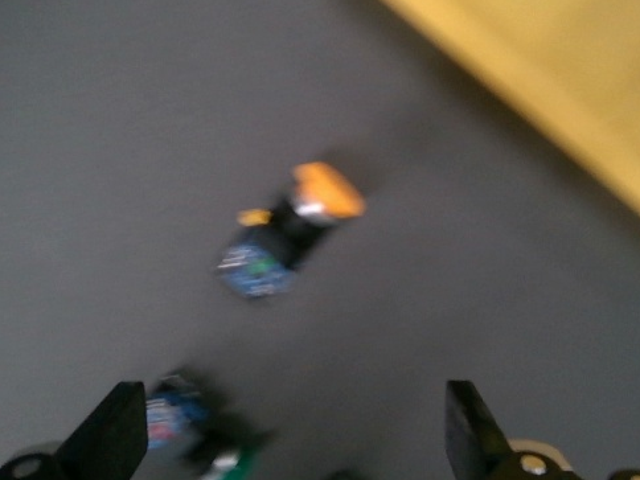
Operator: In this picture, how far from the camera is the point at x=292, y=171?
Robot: 11.5 inches
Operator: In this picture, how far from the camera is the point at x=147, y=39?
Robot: 10.5 inches
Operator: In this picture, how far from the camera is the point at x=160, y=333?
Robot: 12.7 inches
